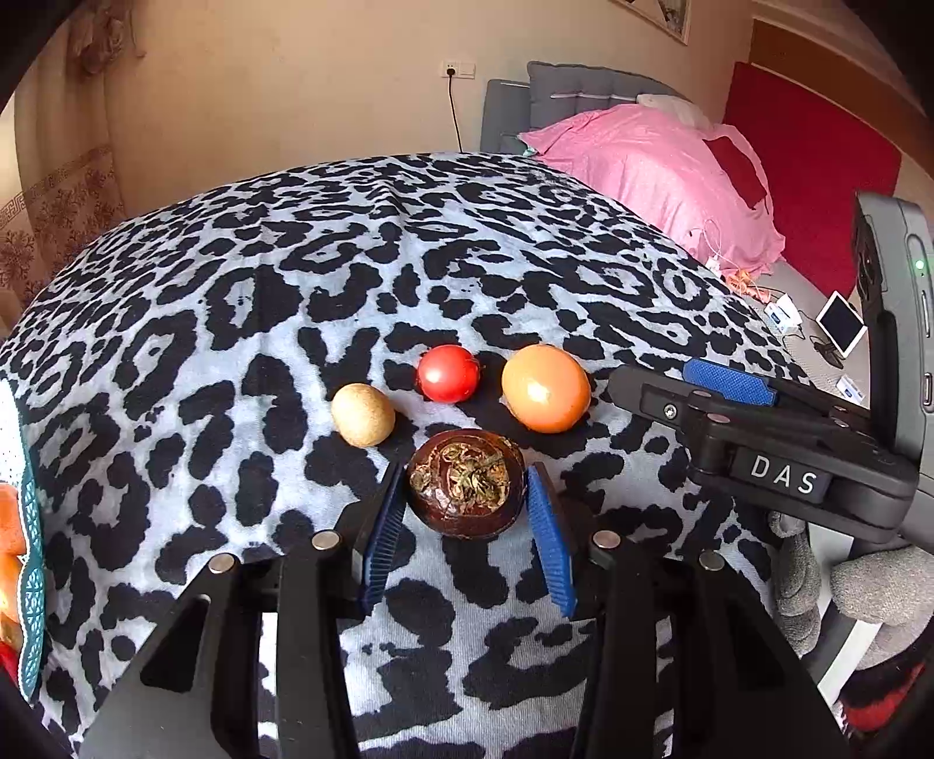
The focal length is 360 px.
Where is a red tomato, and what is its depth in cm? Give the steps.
Pixel: (449, 372)
Opposite edges: (417, 373), (479, 373)
Apparent span = 479 - 417 = 62 px
True span ≈ 2.8 cm
Distance = focal length × true span / apparent span = 360 × 2.8 / 62 = 16.3 cm
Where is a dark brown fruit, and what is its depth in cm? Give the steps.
Pixel: (465, 475)
Opposite edges: (409, 483), (524, 483)
Apparent span = 524 - 409 = 115 px
True span ≈ 3.7 cm
Distance = focal length × true span / apparent span = 360 × 3.7 / 115 = 11.6 cm
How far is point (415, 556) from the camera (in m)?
0.123
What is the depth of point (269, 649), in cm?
8.4
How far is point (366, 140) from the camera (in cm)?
126.0
